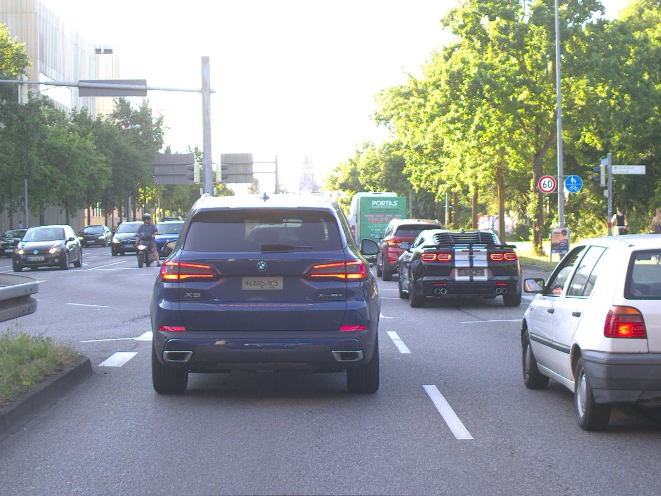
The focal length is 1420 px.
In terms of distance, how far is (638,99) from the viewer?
48700 mm

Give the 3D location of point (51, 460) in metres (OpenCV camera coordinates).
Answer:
(-1.86, 1.41, 9.42)

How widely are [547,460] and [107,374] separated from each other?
6.30m

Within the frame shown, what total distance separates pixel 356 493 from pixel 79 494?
5.29 feet

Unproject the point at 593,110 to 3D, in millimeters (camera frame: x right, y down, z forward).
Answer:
(9493, -4930, 51177)

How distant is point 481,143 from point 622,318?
167 feet

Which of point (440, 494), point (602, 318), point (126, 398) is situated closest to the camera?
point (440, 494)

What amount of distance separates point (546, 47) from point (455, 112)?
619 cm

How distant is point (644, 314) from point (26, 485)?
413 cm

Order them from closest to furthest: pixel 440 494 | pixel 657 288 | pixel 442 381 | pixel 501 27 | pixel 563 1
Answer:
1. pixel 440 494
2. pixel 657 288
3. pixel 442 381
4. pixel 563 1
5. pixel 501 27

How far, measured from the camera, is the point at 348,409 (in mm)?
11835

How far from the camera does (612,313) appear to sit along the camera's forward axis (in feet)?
32.5

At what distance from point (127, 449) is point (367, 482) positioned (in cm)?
202

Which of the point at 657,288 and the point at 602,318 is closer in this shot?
the point at 602,318

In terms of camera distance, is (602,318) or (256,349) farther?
(256,349)

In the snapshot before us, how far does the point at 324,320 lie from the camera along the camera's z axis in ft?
36.5

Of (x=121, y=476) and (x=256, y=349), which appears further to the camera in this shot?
(x=256, y=349)

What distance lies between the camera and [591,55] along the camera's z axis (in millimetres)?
50902

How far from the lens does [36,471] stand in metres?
8.90

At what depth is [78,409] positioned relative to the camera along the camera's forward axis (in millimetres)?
11856

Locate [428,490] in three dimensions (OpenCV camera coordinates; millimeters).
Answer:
(574, 1413, 8344)

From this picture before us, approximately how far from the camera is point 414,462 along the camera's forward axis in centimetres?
938

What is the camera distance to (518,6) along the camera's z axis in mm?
51325
